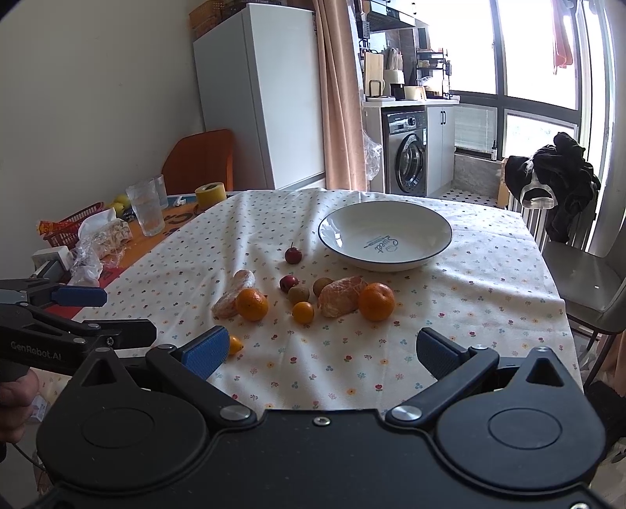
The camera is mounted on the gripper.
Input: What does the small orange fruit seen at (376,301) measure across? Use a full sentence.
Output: The small orange fruit seen at (376,301) measures 4.0 cm across.
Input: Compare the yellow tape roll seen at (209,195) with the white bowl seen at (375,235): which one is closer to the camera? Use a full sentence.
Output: Between the yellow tape roll seen at (209,195) and the white bowl seen at (375,235), the one that comes first in depth is the white bowl.
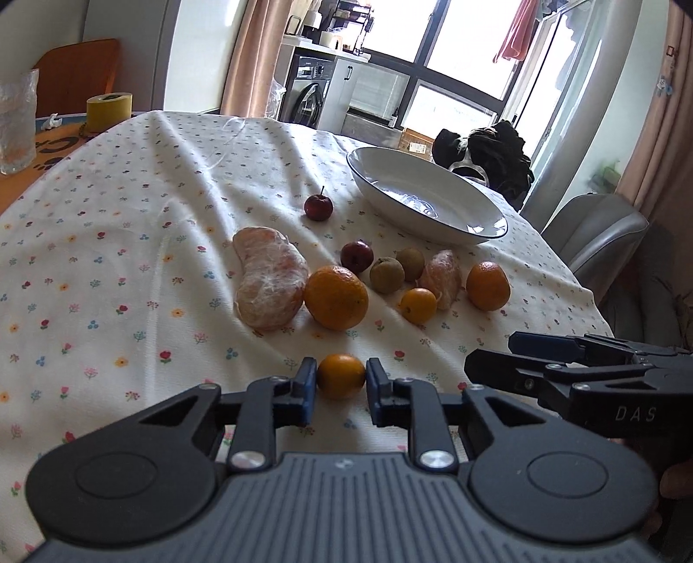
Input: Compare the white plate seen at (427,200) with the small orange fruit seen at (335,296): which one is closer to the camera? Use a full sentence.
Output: Between the white plate seen at (427,200) and the small orange fruit seen at (335,296), the one that comes first in depth is the small orange fruit.
